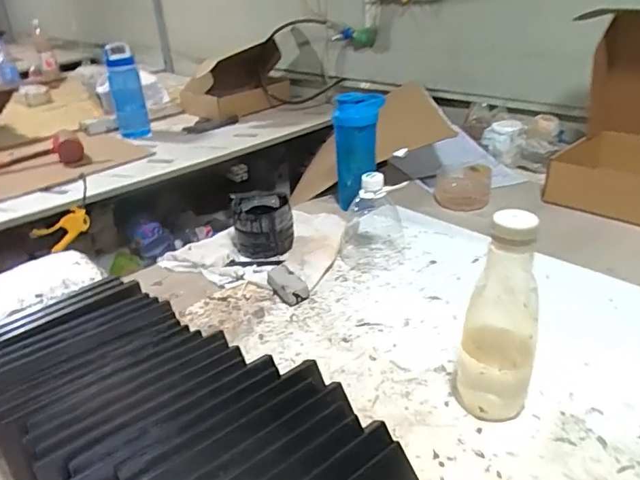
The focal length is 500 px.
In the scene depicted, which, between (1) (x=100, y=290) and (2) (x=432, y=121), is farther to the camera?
(2) (x=432, y=121)

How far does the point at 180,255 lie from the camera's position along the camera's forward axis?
0.91 meters

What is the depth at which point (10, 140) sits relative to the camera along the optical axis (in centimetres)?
185.1

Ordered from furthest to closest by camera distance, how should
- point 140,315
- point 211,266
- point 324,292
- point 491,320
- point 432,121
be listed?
1. point 432,121
2. point 211,266
3. point 324,292
4. point 140,315
5. point 491,320

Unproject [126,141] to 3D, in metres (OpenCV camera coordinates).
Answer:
(-0.684, -0.349, 1.746)

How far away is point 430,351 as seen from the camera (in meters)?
0.65

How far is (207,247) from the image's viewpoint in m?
0.92

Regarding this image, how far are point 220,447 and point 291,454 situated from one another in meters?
0.06

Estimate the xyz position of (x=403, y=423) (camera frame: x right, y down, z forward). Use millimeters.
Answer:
(90, 199, 554)

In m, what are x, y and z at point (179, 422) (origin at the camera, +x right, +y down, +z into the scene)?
(-0.128, 0.166, 0.453)

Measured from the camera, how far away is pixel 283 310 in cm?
74.7

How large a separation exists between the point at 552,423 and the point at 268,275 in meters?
0.44

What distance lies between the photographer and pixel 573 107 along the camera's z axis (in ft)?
4.24

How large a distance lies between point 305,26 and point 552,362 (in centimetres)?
148.4

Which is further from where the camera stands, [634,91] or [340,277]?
[634,91]

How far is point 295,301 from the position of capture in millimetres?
756

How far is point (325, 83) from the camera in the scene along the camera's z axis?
193.5 cm

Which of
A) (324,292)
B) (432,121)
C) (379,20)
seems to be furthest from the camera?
(379,20)

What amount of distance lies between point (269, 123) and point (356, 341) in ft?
4.18

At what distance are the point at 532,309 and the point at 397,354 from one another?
19.8 cm

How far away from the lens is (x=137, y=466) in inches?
16.20

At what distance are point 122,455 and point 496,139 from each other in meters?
1.07
